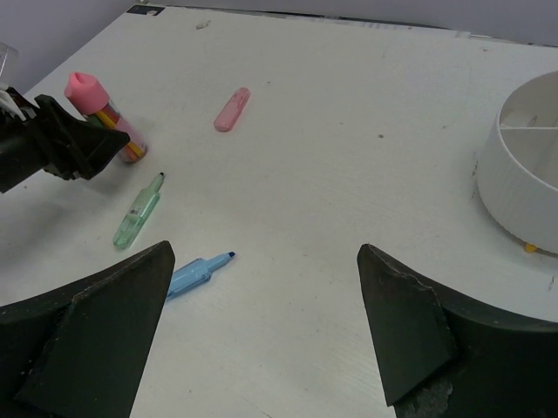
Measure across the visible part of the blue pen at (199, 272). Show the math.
Actual span ≈ 2.6 cm
Opposite edges: (193, 261), (204, 282)
Span in pixels = √((204 - 193)² + (282 - 261)²) = 24 px
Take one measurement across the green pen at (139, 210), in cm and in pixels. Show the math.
Actual span ≈ 11.4 cm
Opposite edges: (117, 247), (163, 173)
Span in pixels = √((163 - 117)² + (247 - 173)²) = 87 px
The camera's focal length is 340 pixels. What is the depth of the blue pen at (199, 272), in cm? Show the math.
Depth = focal length × actual span / span in pixels = 340 × 2.6 / 24 = 36.8 cm
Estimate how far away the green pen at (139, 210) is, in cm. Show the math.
Depth = focal length × actual span / span in pixels = 340 × 11.4 / 87 = 44.6 cm
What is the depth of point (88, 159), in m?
0.407
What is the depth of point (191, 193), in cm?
43.8
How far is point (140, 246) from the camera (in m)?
0.409
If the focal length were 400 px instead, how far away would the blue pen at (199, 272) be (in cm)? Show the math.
Depth = focal length × actual span / span in pixels = 400 × 2.6 / 24 = 43.3 cm
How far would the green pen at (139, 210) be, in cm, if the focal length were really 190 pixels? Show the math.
Depth = focal length × actual span / span in pixels = 190 × 11.4 / 87 = 24.9 cm
